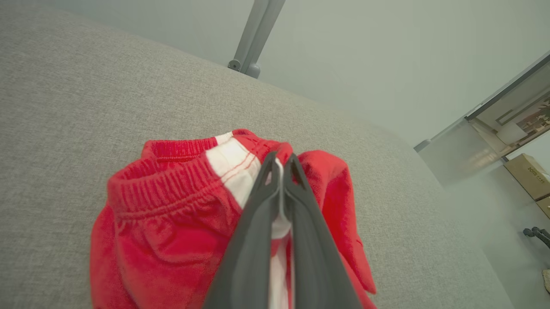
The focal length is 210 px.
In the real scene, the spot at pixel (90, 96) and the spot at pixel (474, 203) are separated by 220.8 cm, point to point.
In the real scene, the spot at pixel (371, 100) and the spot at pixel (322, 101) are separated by 20.3 cm, point to point.
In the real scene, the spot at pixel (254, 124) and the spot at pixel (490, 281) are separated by 45.3 cm, point to point.
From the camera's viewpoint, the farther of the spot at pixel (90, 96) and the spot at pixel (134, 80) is the spot at pixel (134, 80).
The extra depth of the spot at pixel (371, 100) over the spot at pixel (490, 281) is 51.1 cm.
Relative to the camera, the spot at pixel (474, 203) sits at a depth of 152.9 cm.
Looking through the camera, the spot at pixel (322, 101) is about 80.8 cm away.
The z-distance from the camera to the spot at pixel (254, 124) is 26.2 cm.
